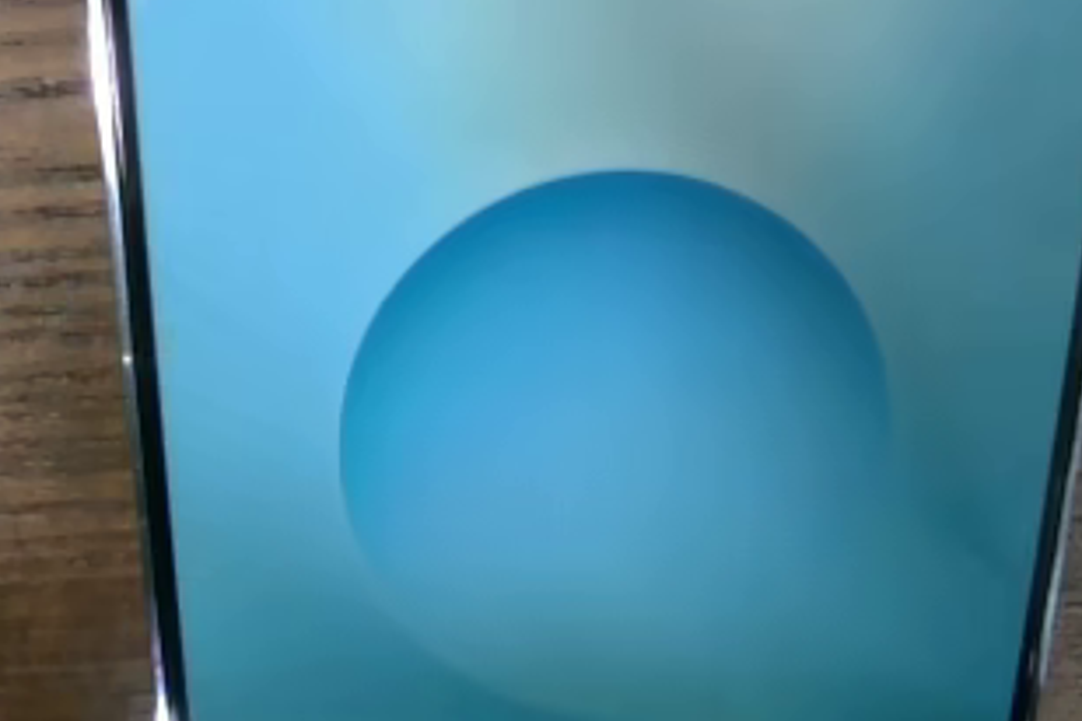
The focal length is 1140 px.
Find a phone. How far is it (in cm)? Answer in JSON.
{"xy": [621, 92], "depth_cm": 7.7}
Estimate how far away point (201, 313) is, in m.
0.080
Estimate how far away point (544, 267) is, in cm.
8.0
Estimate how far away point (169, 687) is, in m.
0.090
